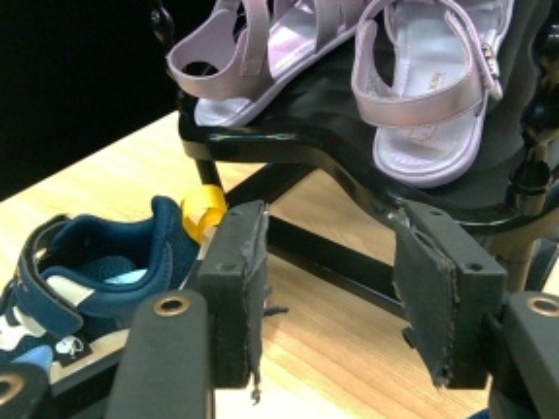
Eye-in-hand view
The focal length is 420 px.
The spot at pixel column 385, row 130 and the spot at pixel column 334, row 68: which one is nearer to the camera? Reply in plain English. The nearer to the camera, of the spot at pixel column 385, row 130 and the spot at pixel column 334, row 68, is the spot at pixel column 385, row 130.
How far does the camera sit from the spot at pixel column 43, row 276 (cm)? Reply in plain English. The distance between the lens and the spot at pixel column 43, row 276 is 22.9 cm.
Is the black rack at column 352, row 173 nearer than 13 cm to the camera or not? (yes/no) No.
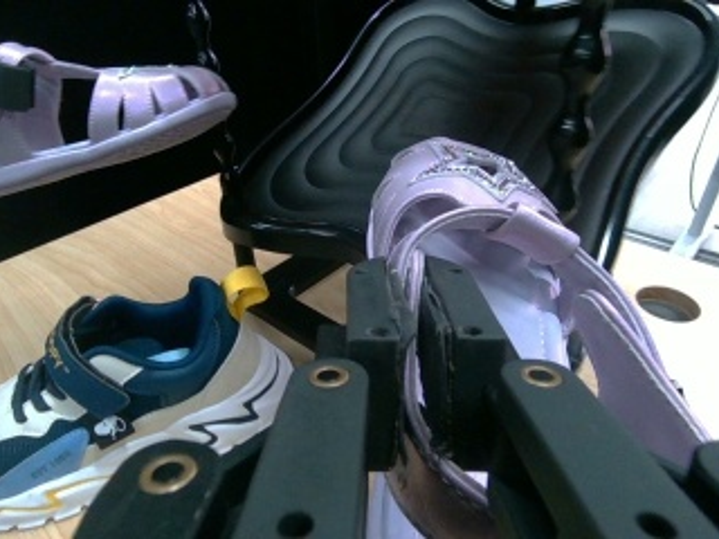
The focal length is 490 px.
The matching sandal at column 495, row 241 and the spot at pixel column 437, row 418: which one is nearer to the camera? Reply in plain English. The nearer to the camera, of the matching sandal at column 495, row 241 and the spot at pixel column 437, row 418, is the spot at pixel column 437, row 418.
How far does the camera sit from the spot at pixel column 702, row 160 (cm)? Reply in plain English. The distance between the lens and the spot at pixel column 702, row 160 is 166.3 cm.
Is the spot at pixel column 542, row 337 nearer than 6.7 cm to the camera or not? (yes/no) No.
